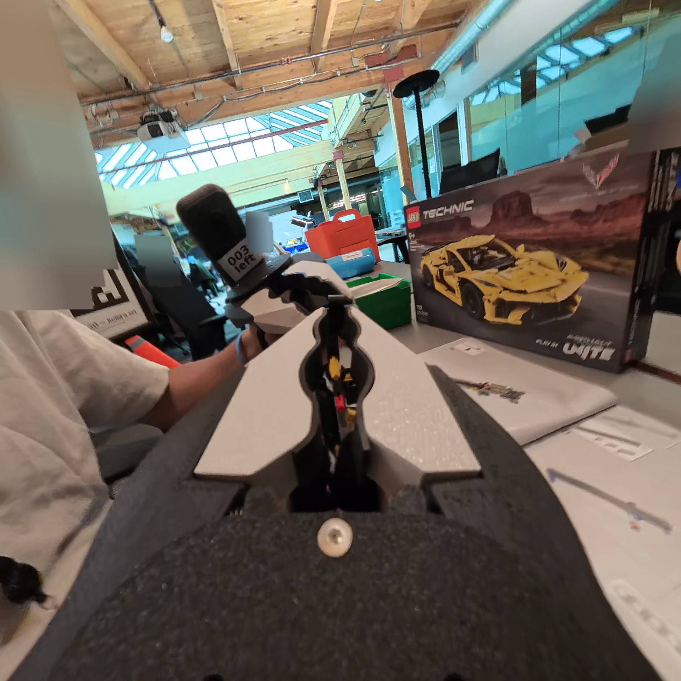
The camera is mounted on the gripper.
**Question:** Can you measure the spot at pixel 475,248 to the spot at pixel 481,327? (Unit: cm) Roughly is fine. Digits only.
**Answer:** 14

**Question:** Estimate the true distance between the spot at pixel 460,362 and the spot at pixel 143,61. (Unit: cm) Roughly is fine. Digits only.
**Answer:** 545

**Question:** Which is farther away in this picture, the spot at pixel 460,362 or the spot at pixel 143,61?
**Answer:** spot at pixel 143,61

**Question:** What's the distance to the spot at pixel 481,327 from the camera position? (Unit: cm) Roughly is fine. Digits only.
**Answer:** 53

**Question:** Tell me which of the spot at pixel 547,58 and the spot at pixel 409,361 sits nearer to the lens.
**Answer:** spot at pixel 409,361

